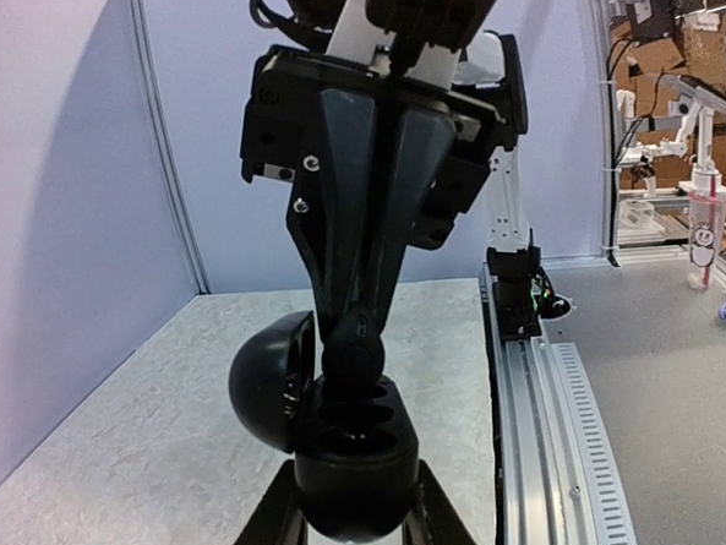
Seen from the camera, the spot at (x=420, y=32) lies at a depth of 4.4 inches.
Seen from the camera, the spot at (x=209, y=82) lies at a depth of 33.9 inches.
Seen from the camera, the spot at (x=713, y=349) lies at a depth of 18.9 inches.
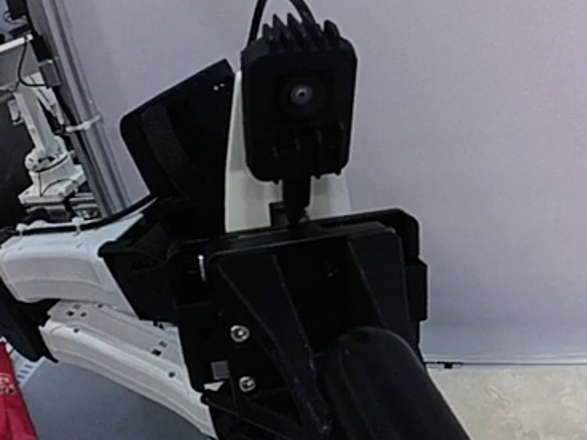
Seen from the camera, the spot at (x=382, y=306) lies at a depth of 6.7 inches.
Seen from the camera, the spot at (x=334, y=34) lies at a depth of 6.3 inches.
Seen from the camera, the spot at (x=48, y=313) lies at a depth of 17.8 inches.
